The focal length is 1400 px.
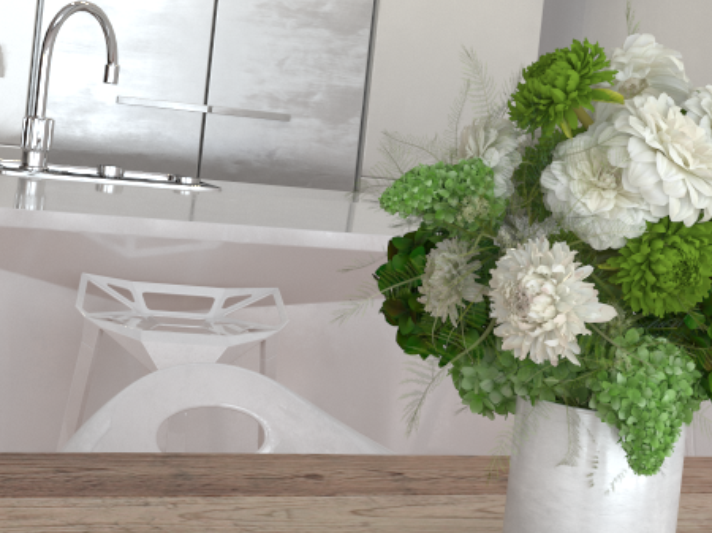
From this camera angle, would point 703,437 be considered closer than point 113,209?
No

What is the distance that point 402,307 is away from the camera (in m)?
1.06

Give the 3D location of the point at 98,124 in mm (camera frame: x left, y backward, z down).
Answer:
(822, -4528, -458)

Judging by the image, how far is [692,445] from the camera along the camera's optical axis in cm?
271

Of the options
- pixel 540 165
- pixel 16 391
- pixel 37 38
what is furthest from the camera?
pixel 37 38

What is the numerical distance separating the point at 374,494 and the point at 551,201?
1.67ft

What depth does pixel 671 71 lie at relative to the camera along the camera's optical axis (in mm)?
1017

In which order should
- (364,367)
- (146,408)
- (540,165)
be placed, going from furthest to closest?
(364,367)
(146,408)
(540,165)

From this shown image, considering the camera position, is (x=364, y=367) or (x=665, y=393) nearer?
(x=665, y=393)

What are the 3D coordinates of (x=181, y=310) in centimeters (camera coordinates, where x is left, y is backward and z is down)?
(34, -282, 9)

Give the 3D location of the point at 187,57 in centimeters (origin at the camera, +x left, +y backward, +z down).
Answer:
(55, -460, -69)

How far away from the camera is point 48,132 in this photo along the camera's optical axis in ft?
10.2

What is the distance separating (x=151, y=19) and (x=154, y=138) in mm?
385

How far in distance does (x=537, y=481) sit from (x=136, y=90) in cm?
369

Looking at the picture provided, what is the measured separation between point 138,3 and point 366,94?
2.77 feet

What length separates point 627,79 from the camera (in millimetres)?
1045

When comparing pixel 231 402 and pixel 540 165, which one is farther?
pixel 231 402

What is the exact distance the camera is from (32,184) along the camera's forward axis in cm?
293

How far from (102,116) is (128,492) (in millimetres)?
3343

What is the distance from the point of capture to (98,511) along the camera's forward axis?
1242 mm

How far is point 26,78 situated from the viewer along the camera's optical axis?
4.42 metres

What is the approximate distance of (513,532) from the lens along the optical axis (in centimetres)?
106

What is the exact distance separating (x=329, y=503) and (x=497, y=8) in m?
3.82
